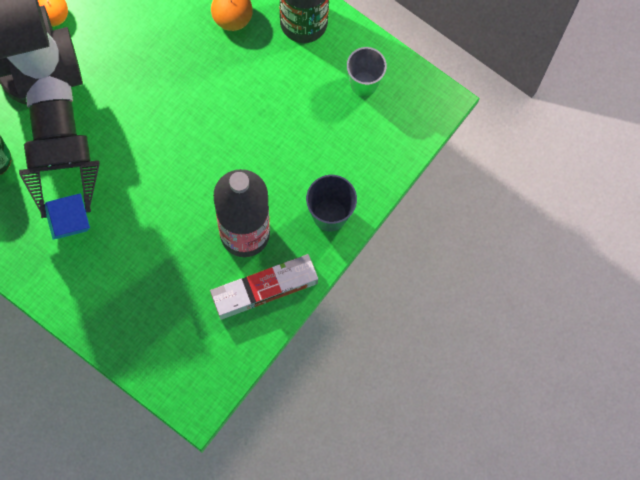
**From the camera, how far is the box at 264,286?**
2.50 m

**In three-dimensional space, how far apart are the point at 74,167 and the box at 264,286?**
0.38 m

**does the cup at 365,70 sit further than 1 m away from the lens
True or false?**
true

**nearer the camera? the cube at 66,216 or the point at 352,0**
the cube at 66,216

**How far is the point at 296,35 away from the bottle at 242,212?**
0.46 m

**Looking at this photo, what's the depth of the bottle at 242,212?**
2.31 m

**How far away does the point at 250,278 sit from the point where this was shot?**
2.51 m

